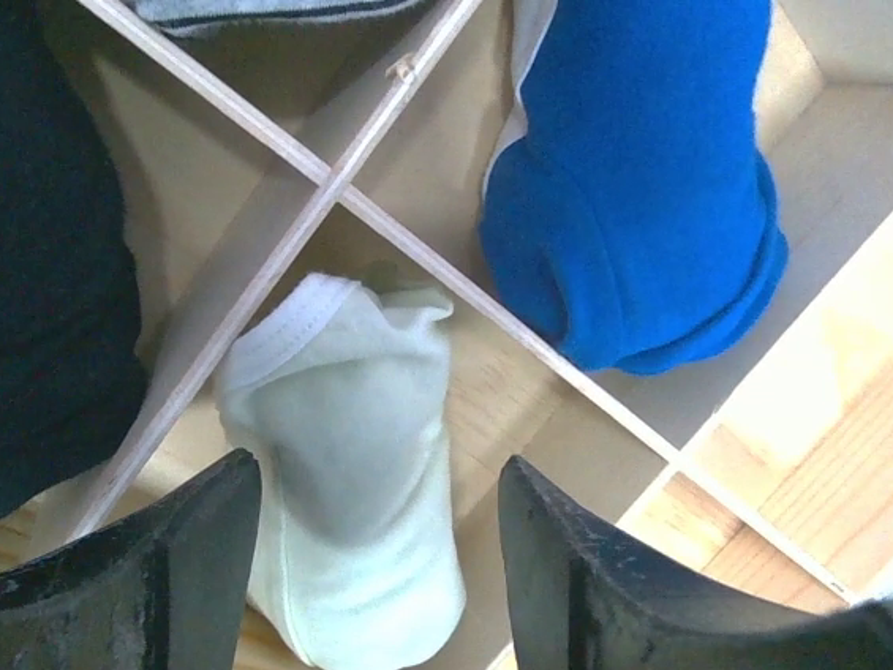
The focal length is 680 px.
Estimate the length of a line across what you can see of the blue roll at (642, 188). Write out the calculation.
Physical size ≈ 6.3 cm
Opposite edges: (482, 188), (775, 188)
Size in the image = 775 - 482 = 293 px
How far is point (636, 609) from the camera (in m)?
0.07
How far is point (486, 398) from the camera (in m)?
0.20
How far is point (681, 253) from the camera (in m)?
0.14
